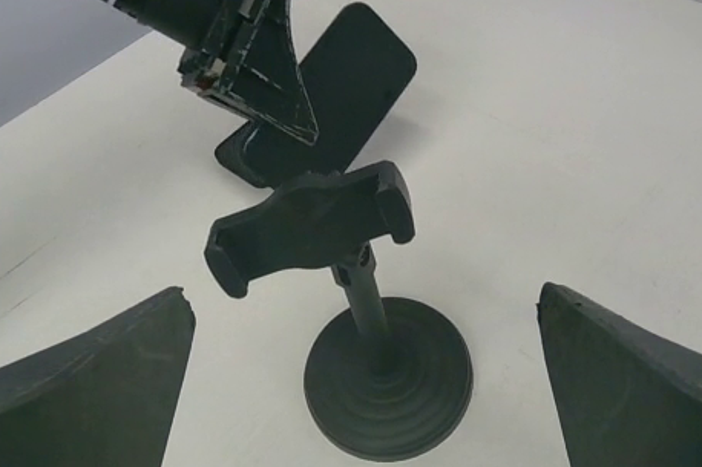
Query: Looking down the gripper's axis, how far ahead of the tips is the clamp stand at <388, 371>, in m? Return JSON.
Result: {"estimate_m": 0.092}
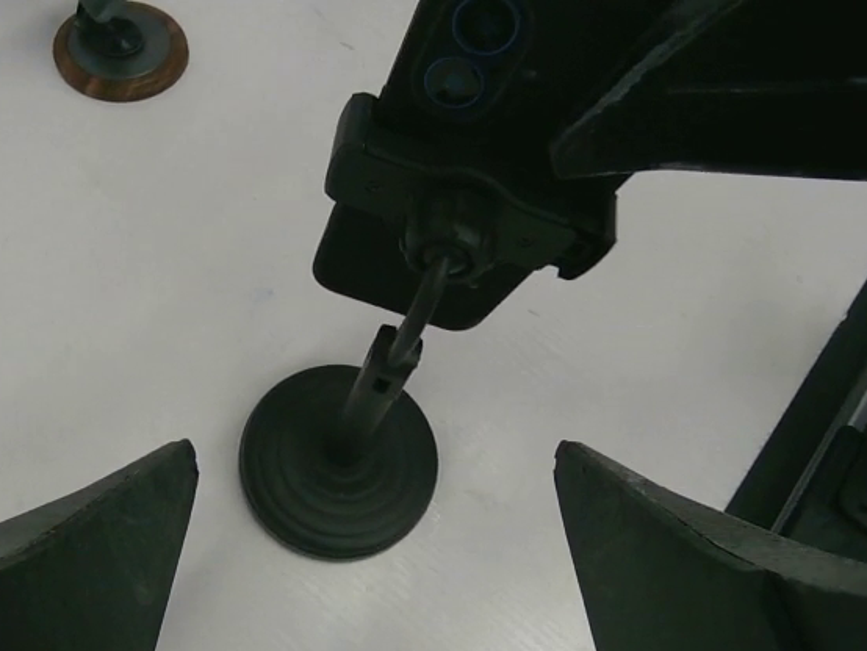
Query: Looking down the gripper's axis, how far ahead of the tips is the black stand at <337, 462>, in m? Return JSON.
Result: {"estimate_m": 0.099}
